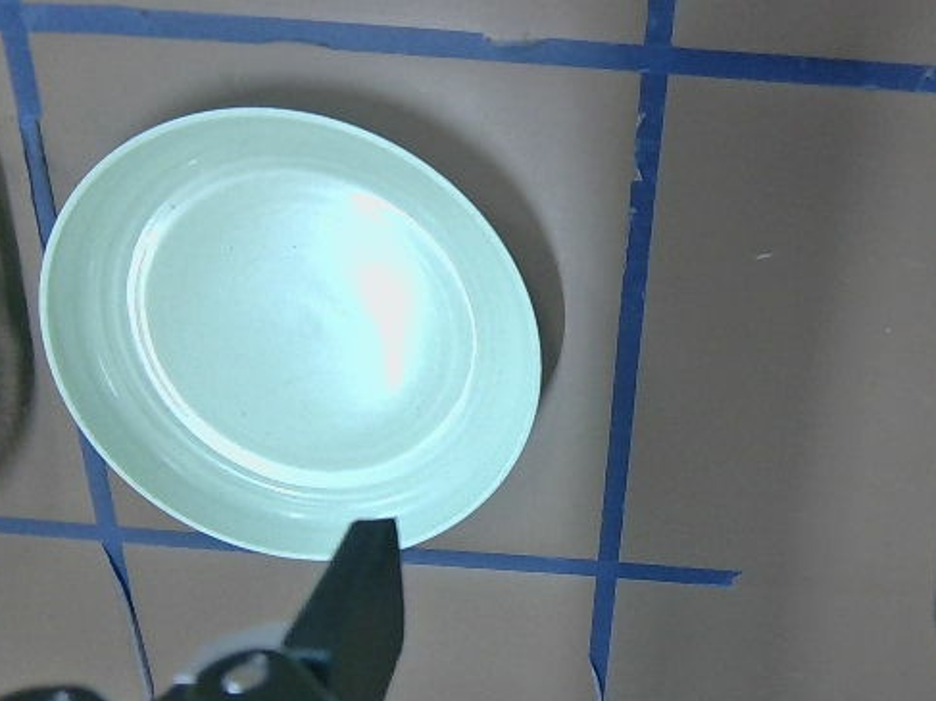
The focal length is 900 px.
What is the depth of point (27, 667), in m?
0.464
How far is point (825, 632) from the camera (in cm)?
43.9
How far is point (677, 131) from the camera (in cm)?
33.9
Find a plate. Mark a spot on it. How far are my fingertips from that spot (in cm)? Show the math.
Where the fingertips would meet: pixel (667, 538), depth ≈ 15.9 cm
Plate: pixel (291, 327), depth ≈ 37.1 cm
Forward = object depth - fingertip depth = 37.1 - 15.9 = 21.2 cm
Right of the fingertips ≈ -14.0 cm
Down from the fingertips ≈ -3.6 cm
Straight-line distance = √(forward² + right² + down²) = √(21.2² + (-14.0)² + (-3.6)²) = 25.7 cm
